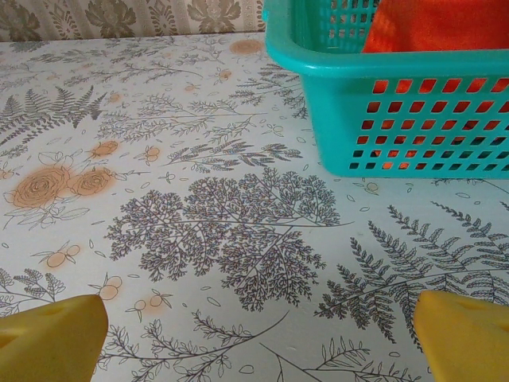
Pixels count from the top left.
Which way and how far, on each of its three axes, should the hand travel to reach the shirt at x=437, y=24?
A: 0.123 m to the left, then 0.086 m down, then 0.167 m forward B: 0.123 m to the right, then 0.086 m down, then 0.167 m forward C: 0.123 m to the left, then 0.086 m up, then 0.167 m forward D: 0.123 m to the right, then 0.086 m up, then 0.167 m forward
D
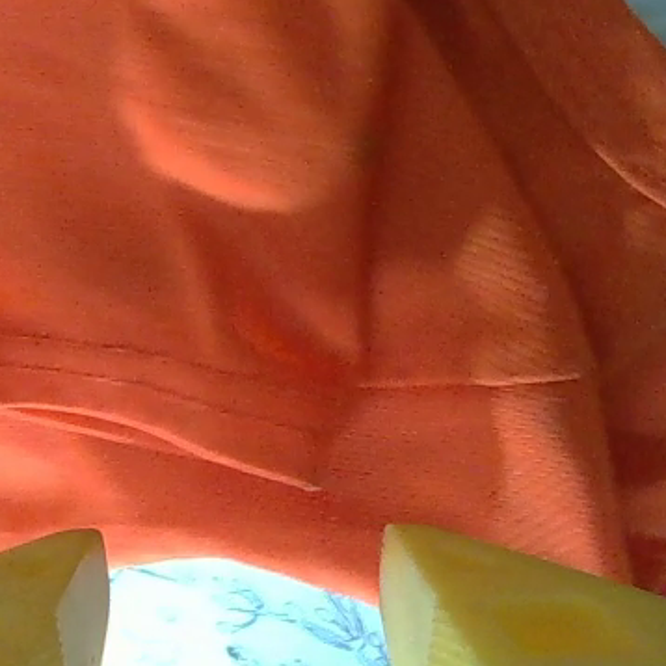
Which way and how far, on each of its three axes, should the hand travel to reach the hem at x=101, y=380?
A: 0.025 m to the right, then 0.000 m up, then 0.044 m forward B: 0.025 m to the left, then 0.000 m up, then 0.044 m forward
B
